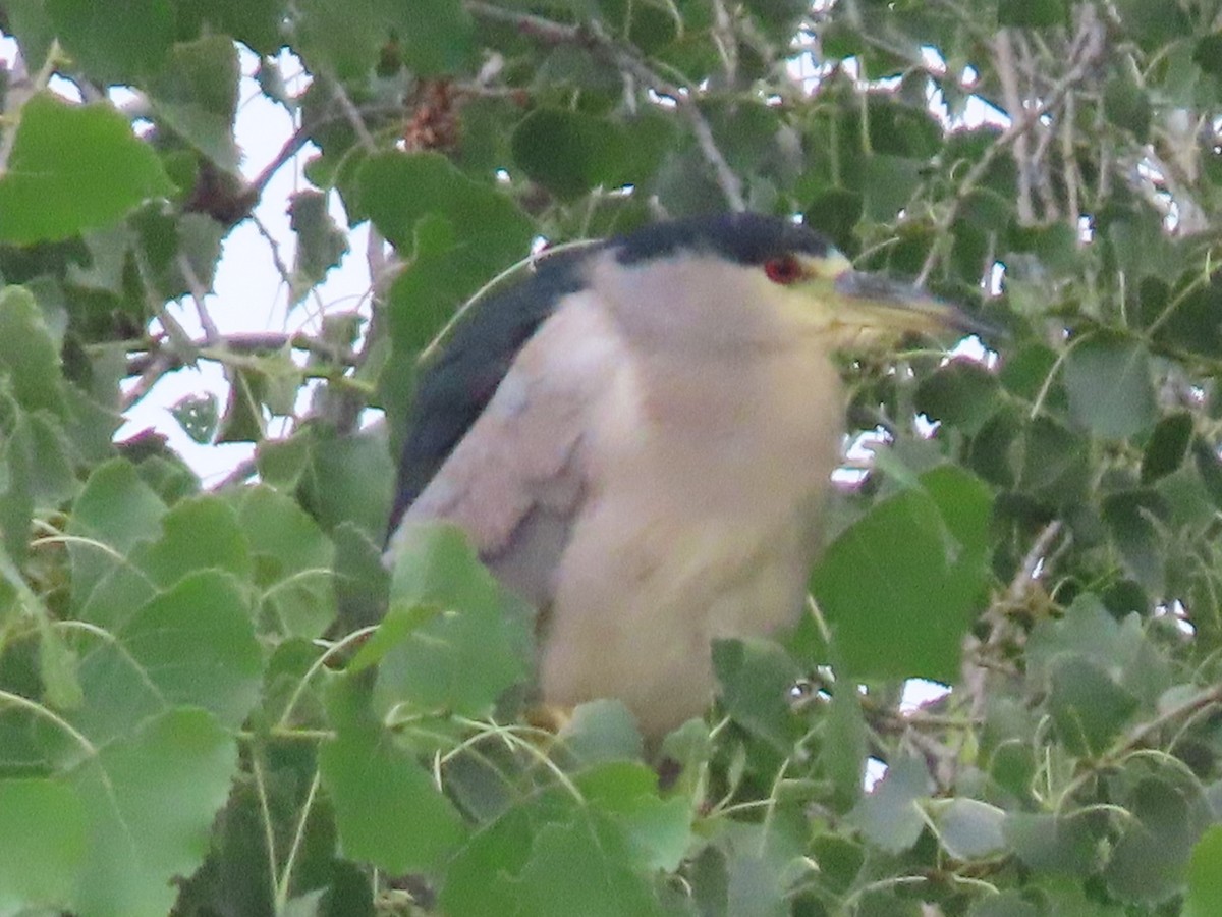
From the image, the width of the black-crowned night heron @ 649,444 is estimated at 0.19 m.
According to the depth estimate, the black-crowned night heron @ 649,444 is 1.52 m from the camera.
